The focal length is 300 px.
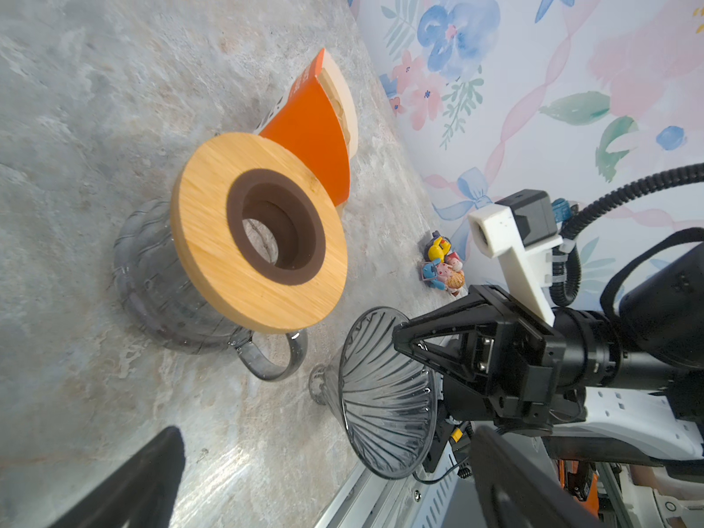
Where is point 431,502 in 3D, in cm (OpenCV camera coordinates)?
(8.7, 25.0, 33.6)

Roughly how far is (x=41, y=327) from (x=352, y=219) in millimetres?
313

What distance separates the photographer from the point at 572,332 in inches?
9.26

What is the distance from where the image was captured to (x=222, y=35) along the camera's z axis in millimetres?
321

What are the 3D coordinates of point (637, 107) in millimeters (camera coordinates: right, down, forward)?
(421, -217, 479)

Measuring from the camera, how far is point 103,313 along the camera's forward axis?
0.170 metres

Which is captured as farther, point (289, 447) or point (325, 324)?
point (325, 324)

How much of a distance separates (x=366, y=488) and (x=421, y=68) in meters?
0.686

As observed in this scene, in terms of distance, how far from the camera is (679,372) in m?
0.238

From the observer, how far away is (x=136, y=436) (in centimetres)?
16.5

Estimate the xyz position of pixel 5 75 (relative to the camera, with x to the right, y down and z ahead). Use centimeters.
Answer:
(-21.3, -10.9, 17.0)

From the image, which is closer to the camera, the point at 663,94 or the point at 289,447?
the point at 289,447

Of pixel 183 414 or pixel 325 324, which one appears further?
pixel 325 324

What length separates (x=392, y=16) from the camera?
639mm

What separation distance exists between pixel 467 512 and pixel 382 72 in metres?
0.755

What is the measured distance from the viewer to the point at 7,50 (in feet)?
0.572

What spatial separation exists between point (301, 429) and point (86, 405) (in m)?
0.151

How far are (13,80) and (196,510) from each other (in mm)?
275

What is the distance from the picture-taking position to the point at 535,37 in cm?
52.5

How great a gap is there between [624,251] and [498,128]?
28.6cm

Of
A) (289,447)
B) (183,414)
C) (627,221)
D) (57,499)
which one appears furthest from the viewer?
(627,221)

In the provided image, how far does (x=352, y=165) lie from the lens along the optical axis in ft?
1.443

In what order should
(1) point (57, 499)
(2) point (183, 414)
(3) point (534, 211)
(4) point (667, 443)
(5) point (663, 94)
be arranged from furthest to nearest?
(5) point (663, 94) → (4) point (667, 443) → (3) point (534, 211) → (2) point (183, 414) → (1) point (57, 499)
